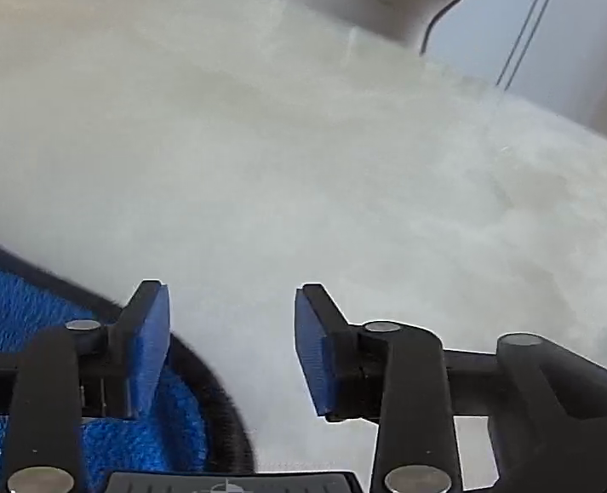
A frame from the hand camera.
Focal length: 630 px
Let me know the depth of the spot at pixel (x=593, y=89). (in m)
1.159m
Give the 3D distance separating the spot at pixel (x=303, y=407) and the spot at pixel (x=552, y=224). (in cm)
21.1cm
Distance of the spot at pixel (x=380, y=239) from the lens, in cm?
28.1cm
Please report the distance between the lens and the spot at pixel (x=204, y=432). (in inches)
6.5in
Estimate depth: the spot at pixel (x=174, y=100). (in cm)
31.4cm
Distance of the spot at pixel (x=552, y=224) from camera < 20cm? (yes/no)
no
